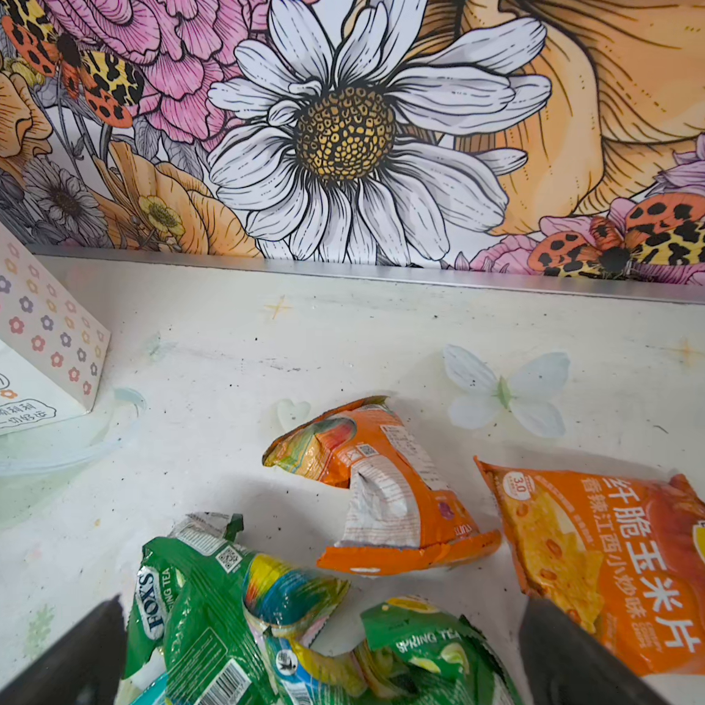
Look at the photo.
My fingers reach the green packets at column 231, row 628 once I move 5.2cm to the left, 14.0cm down and 9.6cm forward.
